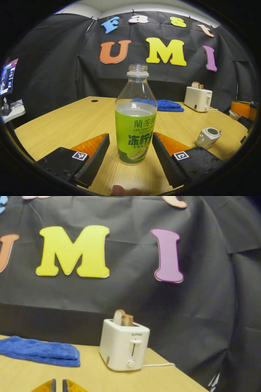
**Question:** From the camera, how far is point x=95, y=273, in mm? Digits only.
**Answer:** 678

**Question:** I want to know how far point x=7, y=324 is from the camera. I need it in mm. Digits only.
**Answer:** 552

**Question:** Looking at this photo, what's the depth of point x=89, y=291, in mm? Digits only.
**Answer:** 664

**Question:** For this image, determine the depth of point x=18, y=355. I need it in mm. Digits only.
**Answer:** 377

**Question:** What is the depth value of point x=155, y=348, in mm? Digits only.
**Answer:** 736

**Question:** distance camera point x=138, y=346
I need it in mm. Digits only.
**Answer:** 466

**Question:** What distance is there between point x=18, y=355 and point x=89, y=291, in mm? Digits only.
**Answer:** 421

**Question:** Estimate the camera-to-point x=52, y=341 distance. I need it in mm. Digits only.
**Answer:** 610

